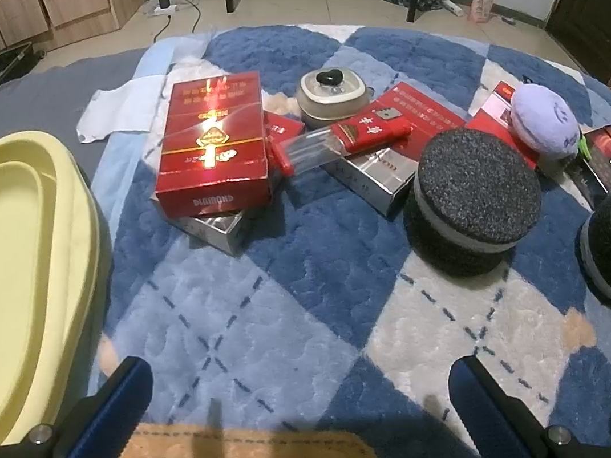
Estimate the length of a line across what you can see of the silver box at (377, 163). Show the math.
True size ≈ 3.4 cm
Edges: (355, 193), (390, 148)
Size in pixels = √((390 − 355)² + (193 − 148)²) = 57 px
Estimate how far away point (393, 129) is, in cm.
19.2
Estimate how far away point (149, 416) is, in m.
0.161
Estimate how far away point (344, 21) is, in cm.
137.8
